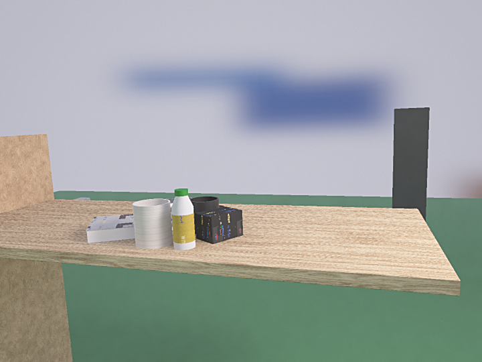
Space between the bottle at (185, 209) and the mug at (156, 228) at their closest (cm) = 1.6 centimeters
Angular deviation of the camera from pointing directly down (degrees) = 81°
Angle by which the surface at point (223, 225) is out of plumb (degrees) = 0°
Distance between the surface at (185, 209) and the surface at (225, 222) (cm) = 11.1 centimeters
